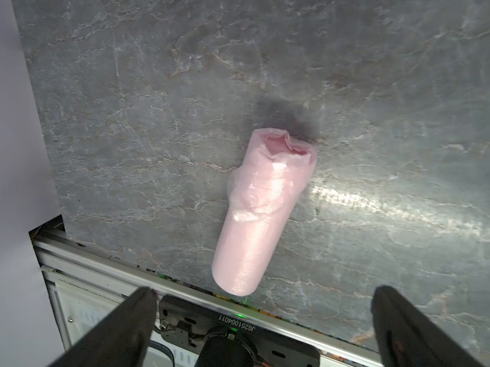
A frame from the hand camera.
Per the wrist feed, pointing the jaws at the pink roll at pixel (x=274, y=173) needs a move up.
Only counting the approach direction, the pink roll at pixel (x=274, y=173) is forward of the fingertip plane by 72 millimeters.
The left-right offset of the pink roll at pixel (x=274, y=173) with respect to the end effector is 10 millimeters right.
